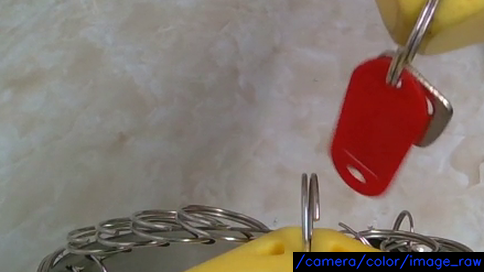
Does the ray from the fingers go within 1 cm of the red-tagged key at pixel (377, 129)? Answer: No
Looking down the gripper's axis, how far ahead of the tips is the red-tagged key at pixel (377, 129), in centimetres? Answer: Roughly 2.1 cm
